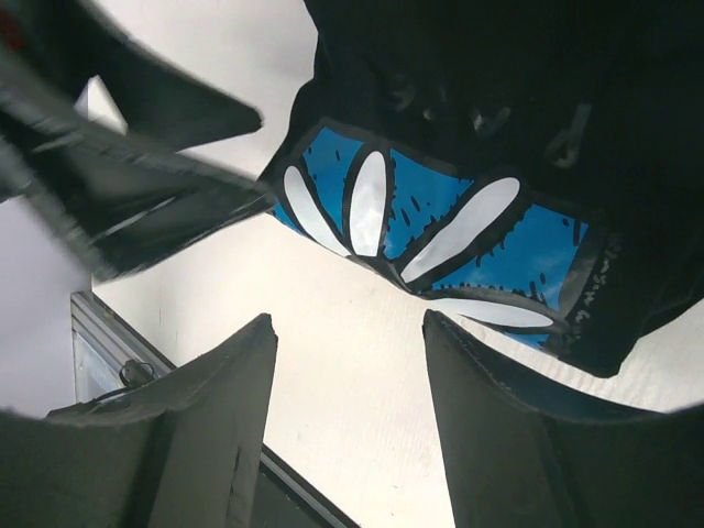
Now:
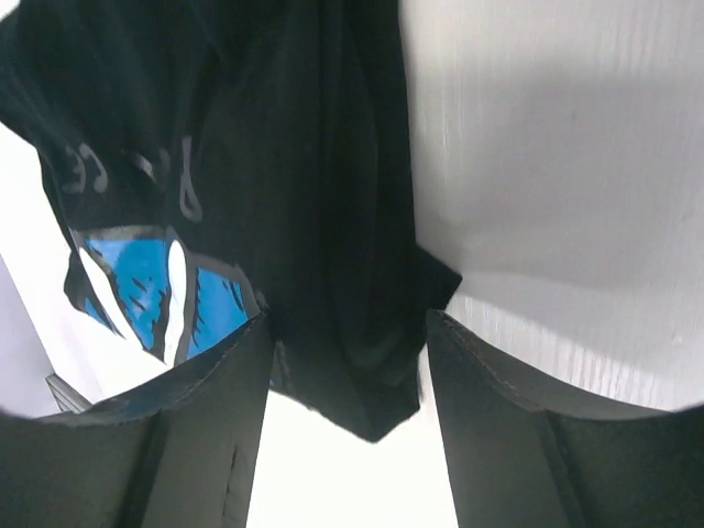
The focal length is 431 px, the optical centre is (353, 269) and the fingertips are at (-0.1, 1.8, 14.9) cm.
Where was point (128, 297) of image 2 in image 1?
[399, 208]
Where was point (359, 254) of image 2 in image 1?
out of view
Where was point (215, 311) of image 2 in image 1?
[529, 242]
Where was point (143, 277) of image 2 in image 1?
[422, 200]
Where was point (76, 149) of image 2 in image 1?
[418, 79]
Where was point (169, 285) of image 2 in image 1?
[454, 215]
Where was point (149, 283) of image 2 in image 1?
[425, 206]
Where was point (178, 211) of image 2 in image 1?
[537, 156]
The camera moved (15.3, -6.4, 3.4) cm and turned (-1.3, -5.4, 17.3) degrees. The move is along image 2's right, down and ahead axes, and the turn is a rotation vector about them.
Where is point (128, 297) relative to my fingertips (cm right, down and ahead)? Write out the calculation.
Same point in image 1: (399, 208)
Lens distortion: small
Corrected for the turn = (399, 208) rotated by (1.3, 5.4, -17.3) degrees = (418, 180)
Disparity in x = 418 − 128 = 290 px
Pixels from centre = 418 − 353 = 65 px
Depth = (focal length × move right − pixels from centre × move ahead) / disparity = (431 × 15.3 − 65 × 3.4) / 290 = (6594.3 − 221) / 290 = 6373.3 / 290 = 22.0 cm
Right of the camera = (x − centre x) × depth / focal length = (128 − 353) × 22.0 / 431 = -11.5 cm
Down from the camera = (y − centre y) × depth / focal length = (297 − 269) × 22.0 / 431 = 1.4 cm
From the fingertips = (right, down, depth) − fingertips = (-11.5, 1.4, 22.0) − (-0.1, 1.8, 14.9) = (-11.4, -0.4, 7.1) cm
Between the fingers? no
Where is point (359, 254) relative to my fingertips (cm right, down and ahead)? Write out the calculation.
Same point in image 1: out of view, so can't triangulate
Depth ≈ 13.1 cm
Right of the camera = (x − centre x) × depth / focal length = (359 − 353) × 13.1 / 431 = 0.2 cm
Down from the camera = (y − centre y) × depth / focal length = (254 − 269) × 13.1 / 431 = -0.5 cm
From the fingertips = (right, down, depth) − fingertips = (0.2, -0.5, 13.1) − (-0.1, 1.8, 14.9) = (0.3, -2.3, -1.8) cm
Between the fingers? no
